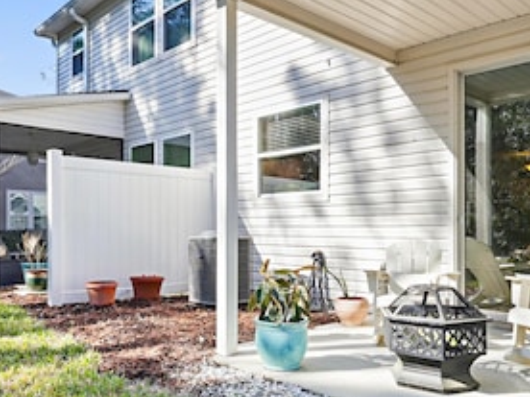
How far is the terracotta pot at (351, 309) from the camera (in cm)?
540.8
